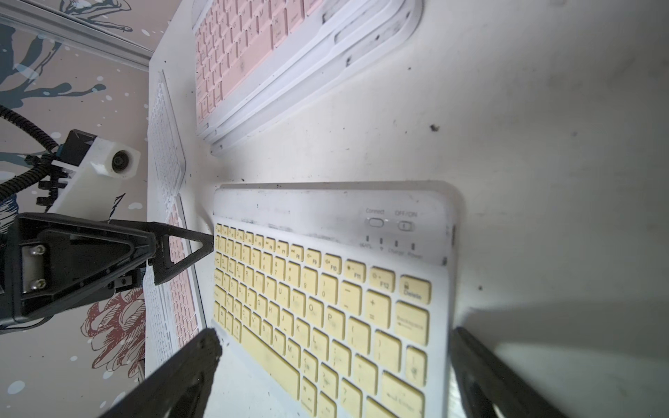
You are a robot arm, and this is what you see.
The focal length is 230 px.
- depth at point <90, 80>: 52.9 centimetres.
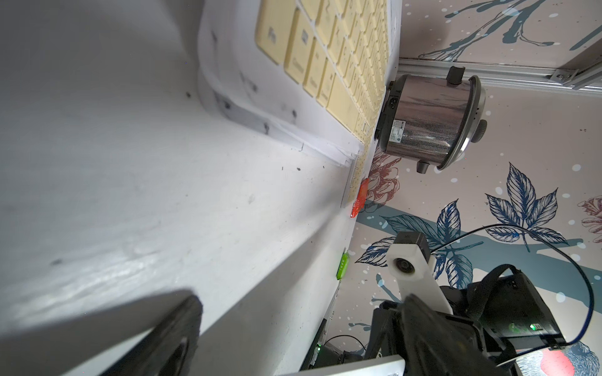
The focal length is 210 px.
- depth at point <472, 18>: 45.6 centimetres.
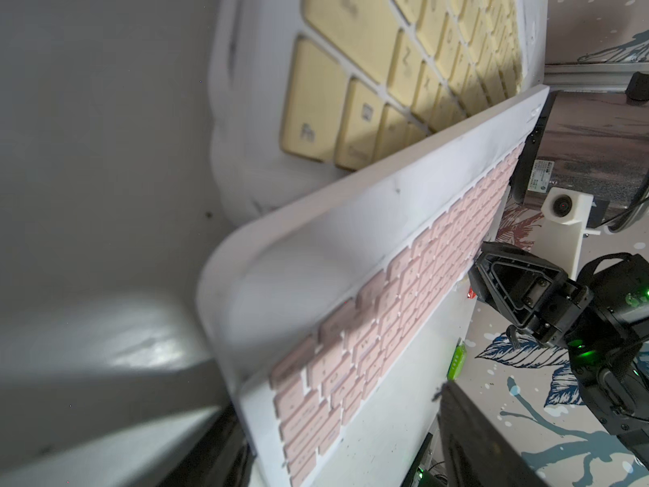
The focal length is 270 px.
- depth at point <222, 433>: 7.3 centimetres.
